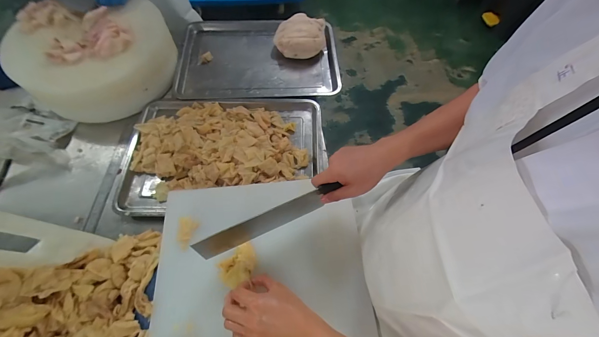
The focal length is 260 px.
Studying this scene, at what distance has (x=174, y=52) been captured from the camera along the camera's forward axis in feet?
2.579

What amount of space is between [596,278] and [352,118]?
1.642 metres

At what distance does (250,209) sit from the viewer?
1.690ft

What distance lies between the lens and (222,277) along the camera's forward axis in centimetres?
45.2

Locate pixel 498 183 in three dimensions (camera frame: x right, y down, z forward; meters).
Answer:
(0.142, 0.011, 0.185)

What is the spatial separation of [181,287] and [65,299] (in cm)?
21.9

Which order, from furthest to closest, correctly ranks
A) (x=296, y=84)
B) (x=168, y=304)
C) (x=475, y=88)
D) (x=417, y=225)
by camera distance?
(x=296, y=84), (x=168, y=304), (x=475, y=88), (x=417, y=225)

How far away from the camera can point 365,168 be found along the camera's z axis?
38.8 centimetres

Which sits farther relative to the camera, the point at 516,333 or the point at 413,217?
the point at 413,217

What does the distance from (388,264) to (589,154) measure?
247mm

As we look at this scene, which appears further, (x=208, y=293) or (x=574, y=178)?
(x=208, y=293)

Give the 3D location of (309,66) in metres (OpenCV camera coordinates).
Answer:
(0.032, -0.326, 0.832)

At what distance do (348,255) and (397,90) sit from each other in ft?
5.487

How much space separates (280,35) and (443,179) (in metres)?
0.735

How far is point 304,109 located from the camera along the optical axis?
729 millimetres

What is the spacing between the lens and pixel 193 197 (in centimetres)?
51.3

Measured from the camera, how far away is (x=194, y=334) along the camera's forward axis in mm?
424

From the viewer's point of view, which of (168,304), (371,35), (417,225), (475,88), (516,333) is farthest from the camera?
(371,35)

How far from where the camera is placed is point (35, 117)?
69.4 cm

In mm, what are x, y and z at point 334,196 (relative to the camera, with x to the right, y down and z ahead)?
(56, 45, 418)

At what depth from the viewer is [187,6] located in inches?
36.78

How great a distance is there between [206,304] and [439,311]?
374 millimetres
